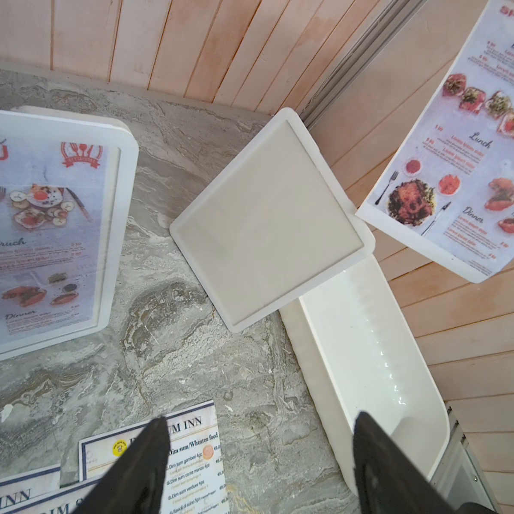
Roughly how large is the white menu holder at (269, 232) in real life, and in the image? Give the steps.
Real size ≈ 16.0 cm
Edge pixels: (227, 165), (306, 291)
Size in the image = √((306 − 227)² + (291 − 165)²) = 149 px
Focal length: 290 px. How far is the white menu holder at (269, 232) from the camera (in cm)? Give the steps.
Depth = focal length × real size ÷ size in the image = 290 × 16.0 ÷ 149 = 31.1 cm
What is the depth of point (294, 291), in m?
0.333
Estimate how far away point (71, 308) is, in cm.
25.1
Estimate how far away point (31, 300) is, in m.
0.220
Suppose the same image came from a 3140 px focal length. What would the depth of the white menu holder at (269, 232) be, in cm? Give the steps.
Depth = focal length × real size ÷ size in the image = 3140 × 16.0 ÷ 149 = 337.2 cm
